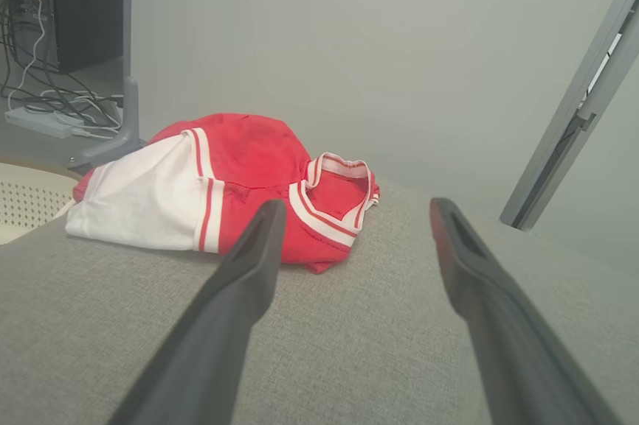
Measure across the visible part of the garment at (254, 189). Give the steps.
Real size ≈ 23.7 cm
Opposite edges: (101, 167), (369, 206)
Size in the image = √((369 − 101)² + (206 − 167)²) = 271 px
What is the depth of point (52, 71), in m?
1.33
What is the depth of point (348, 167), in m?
0.40
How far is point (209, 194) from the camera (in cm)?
28.3
